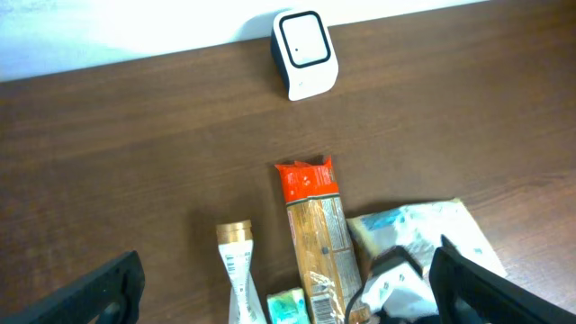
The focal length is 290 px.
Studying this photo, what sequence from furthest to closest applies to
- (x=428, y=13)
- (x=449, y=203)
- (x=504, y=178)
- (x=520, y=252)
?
(x=428, y=13) > (x=504, y=178) > (x=520, y=252) > (x=449, y=203)

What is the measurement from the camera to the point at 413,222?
43.2 cm

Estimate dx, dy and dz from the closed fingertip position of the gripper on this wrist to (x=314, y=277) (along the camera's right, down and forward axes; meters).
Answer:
(0.036, 0.125, 0.308)

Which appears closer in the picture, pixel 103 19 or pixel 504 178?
pixel 103 19

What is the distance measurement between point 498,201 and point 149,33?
0.667 metres

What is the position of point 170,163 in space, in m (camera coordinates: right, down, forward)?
(-0.186, 0.001, 0.457)

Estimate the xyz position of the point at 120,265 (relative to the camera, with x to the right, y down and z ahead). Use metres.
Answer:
(-0.050, 0.030, 0.085)

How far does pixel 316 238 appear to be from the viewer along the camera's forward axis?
41.7 cm

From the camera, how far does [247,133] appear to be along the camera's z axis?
490 millimetres

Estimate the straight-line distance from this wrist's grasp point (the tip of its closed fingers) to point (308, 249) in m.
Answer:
0.334

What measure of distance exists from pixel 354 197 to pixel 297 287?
170 mm

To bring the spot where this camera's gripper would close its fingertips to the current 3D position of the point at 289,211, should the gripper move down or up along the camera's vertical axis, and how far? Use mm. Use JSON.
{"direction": "down", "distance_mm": 39}

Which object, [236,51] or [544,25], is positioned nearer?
[236,51]

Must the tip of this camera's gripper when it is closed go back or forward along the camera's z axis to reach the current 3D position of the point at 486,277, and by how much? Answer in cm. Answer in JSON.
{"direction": "back", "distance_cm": 2.4}

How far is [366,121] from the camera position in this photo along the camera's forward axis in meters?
0.533

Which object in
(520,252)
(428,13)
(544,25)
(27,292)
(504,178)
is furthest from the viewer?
(544,25)

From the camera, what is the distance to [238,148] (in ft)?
1.578

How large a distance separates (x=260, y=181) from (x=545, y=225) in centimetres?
52.6

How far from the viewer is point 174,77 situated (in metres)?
0.498

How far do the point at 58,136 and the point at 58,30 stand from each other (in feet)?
0.503

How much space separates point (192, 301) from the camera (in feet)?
1.330

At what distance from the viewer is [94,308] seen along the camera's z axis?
0.075 m

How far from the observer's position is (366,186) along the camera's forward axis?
495 mm

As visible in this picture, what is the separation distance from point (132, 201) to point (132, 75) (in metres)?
0.215

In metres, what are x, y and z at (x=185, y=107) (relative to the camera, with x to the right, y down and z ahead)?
(-0.173, -0.092, 0.487)

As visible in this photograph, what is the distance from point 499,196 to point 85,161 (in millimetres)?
705
